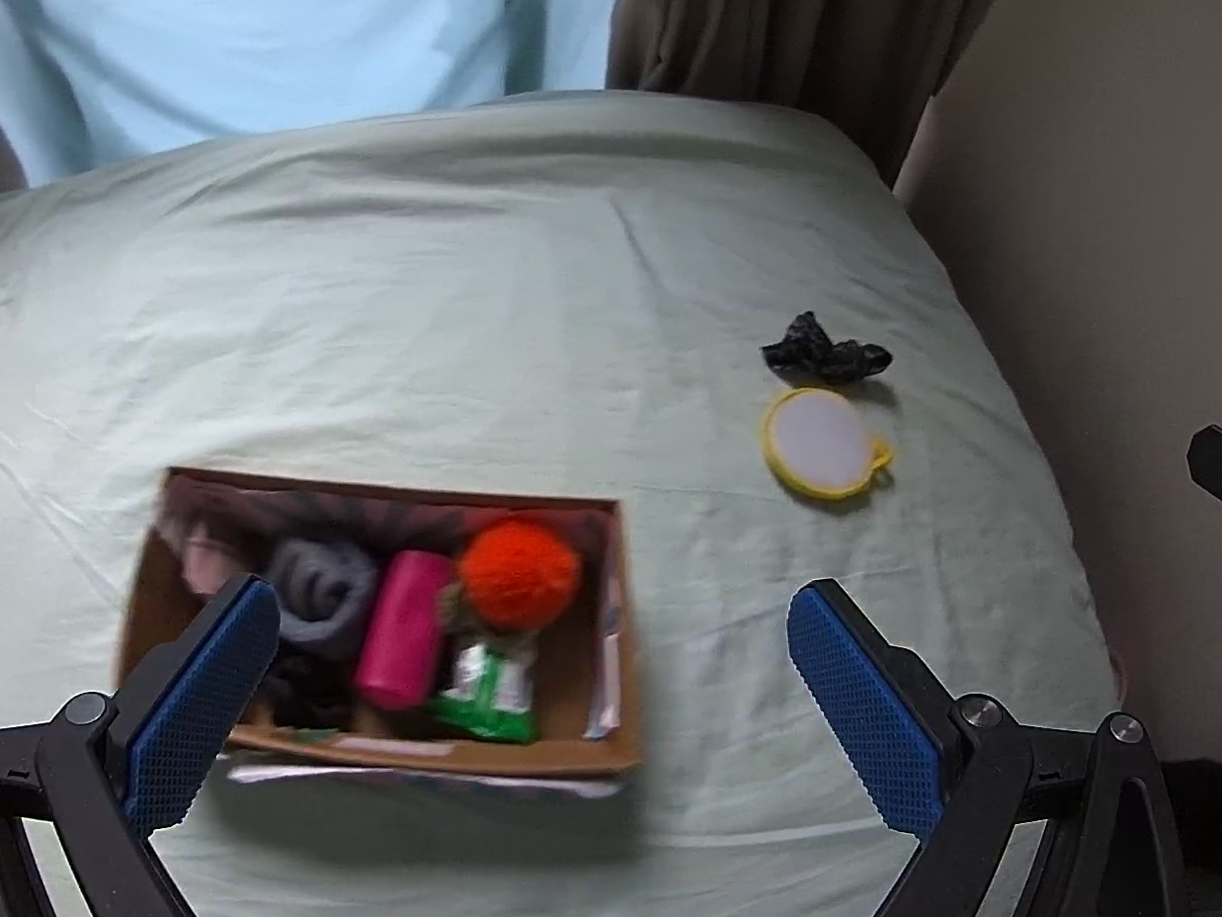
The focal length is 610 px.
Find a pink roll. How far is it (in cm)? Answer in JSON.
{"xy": [400, 629], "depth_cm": 34.9}
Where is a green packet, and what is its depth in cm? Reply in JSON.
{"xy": [494, 689], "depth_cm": 34.7}
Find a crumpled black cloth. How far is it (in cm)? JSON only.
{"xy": [828, 358], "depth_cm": 53.0}
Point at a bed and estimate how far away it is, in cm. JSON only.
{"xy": [438, 279], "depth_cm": 60.7}
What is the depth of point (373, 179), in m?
0.67
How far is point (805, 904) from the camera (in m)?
0.29
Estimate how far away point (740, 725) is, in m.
0.37
